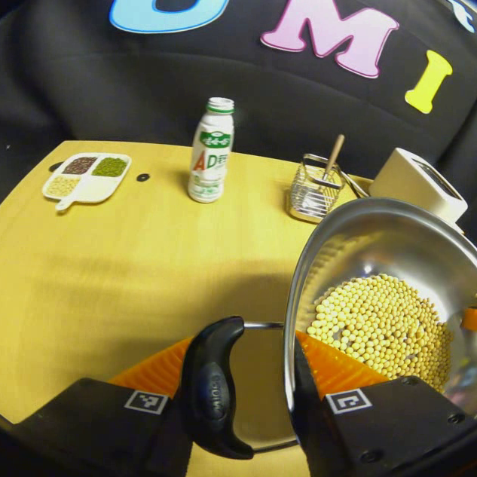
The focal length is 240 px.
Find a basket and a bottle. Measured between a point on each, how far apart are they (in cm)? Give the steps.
Basket: pixel (315, 191), depth ≈ 43.7 cm
Bottle: pixel (209, 151), depth ≈ 34.8 cm
Gap across the image ≈ 19.3 cm
Depth gap = 43.7 − 34.8 = 8.9 cm
Straight-line distance = √(gap across the image² + depth gap²) = √(19.3² + 8.9²) = 21.3 cm
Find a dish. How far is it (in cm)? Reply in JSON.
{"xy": [86, 178], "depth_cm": 37.3}
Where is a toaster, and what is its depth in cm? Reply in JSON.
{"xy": [415, 182], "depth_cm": 40.6}
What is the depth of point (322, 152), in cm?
67.1
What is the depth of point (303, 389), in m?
0.070
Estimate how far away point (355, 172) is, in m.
0.745
